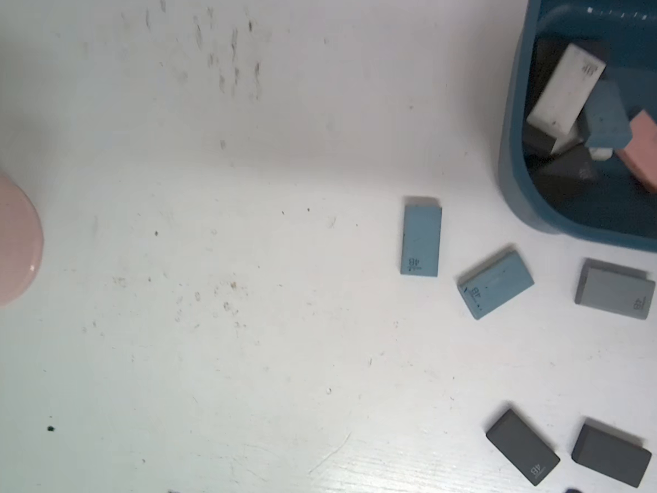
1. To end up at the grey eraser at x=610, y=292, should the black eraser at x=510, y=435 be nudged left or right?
right
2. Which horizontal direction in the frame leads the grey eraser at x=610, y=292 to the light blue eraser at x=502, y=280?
left
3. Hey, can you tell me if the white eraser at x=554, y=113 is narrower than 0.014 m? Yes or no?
no
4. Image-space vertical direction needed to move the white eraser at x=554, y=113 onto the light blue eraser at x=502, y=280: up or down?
down
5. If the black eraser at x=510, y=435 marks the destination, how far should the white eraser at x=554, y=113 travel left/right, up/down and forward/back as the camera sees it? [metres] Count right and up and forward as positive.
-0.014, -0.189, 0.033
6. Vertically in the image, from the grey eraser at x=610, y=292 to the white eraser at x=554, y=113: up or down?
up
